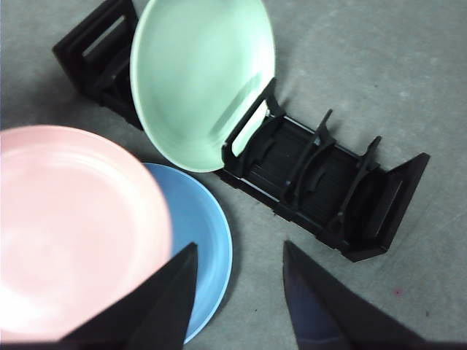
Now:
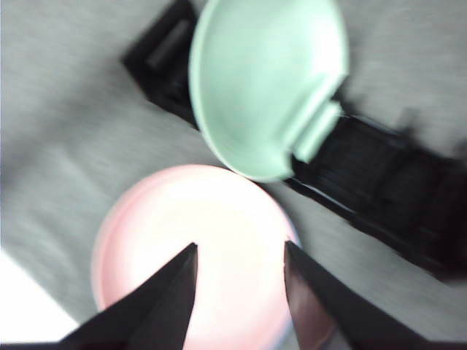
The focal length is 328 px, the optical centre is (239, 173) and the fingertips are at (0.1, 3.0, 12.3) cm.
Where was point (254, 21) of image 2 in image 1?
[194, 21]
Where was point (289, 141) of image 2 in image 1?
[224, 137]
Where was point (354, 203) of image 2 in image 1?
[278, 193]
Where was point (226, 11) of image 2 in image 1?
[170, 7]
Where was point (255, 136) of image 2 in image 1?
[192, 131]
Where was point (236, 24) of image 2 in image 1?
[178, 21]
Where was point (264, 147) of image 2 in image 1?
[200, 142]
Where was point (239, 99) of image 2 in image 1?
[178, 94]
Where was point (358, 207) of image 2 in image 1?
[280, 196]
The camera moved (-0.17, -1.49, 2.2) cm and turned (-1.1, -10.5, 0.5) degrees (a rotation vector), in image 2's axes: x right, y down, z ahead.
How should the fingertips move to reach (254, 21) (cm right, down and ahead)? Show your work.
In image 1: (194, 21)
Lens distortion: small
With the camera's turn undone = (194, 21) rotated by (1.1, 10.5, -0.5) degrees = (253, 15)
Disparity in y = 15 - 21 = -6 px, too small to triangulate
Depth: about 30.1 cm
Right of the camera = (x - centre x) * depth / focal length = (254 - 239) * 30.1 / 328 = 1.4 cm
Down from the camera = (y - centre y) * depth / focal length = (21 - 173) * 30.1 / 328 = -13.9 cm
From the fingertips = (right, down, depth) - fingertips = (1.4, -13.9, 30.1) - (0.1, 3.0, 12.3) = (1.3, -16.9, 17.8) cm
Would closing now pinch that exact spot? no
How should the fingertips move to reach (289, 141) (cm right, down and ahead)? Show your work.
In image 1: (224, 137)
Lens distortion: small
With the camera's turn undone = (224, 137) rotated by (1.1, 10.5, -0.5) degrees = (284, 130)
Disparity in y = 130 - 141 = -11 px
Pixels from centre = 130 - 173 = -43 px
Depth = (focal length * move down - pixels from centre * move ahead) / disparity = (328 * (-1.49) - (-43) * 2.2) / (-11) = (-488.72 - (-94.6)) / (-11) = -394.12 / (-11) = 35.8 cm
Right of the camera = (x - centre x) * depth / focal length = (289 - 239) * 35.8 / 328 = 5.5 cm
Down from the camera = (y - centre y) * depth / focal length = (141 - 173) * 35.8 / 328 = -3.5 cm
From the fingertips = (right, down, depth) - fingertips = (5.5, -3.5, 35.8) - (0.1, 3.0, 12.3) = (5.4, -6.5, 23.5) cm
Would closing now pinch that exact spot? no
